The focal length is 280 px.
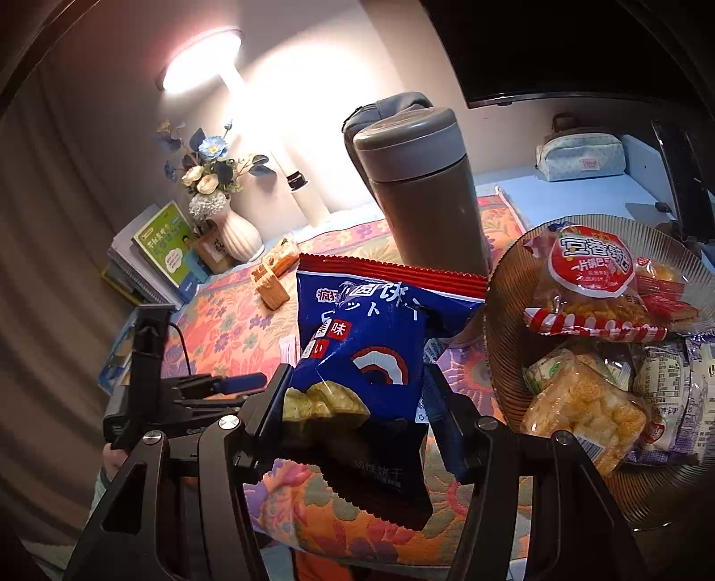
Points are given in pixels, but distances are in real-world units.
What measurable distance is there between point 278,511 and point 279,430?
0.630 ft

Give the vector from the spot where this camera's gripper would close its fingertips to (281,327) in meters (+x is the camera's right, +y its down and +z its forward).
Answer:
(-0.110, 0.007, 0.264)

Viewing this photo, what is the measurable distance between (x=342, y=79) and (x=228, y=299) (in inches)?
20.06

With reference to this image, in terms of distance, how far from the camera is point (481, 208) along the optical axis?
377mm

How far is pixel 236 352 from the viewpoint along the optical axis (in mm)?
401

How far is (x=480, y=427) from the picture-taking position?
7.0cm

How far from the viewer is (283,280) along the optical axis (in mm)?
489

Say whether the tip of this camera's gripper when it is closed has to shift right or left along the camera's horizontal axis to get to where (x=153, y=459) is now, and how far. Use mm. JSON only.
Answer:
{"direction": "left", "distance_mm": 57}

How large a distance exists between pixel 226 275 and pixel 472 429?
2.226ft

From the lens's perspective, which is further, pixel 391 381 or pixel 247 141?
pixel 247 141

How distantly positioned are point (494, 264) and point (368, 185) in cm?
17.4

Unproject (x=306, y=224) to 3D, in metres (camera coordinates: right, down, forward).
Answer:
(-0.123, -0.186, 0.666)

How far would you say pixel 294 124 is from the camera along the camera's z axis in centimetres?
48.1

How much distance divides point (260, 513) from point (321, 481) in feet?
0.26

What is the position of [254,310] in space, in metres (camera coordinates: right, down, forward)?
(-0.179, 0.022, 0.468)

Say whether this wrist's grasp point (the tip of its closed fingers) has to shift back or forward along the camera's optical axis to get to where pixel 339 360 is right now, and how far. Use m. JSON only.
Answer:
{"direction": "back", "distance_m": 0.037}

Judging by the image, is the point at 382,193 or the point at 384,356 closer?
the point at 384,356

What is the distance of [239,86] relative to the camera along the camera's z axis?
35.9cm

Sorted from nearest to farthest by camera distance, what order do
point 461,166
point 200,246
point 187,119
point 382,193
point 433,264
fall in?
point 461,166
point 382,193
point 433,264
point 187,119
point 200,246

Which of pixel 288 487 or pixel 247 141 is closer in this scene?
pixel 288 487

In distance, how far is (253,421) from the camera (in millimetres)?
76

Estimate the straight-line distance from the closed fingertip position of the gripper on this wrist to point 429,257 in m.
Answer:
0.10

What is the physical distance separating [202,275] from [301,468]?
710 mm

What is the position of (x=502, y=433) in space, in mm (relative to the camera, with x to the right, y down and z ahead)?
(44, 40, 66)

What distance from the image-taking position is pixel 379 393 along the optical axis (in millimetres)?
90

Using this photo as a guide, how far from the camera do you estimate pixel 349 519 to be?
168 mm

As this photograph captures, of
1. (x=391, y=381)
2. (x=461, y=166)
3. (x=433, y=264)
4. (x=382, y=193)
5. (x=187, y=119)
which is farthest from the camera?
(x=187, y=119)
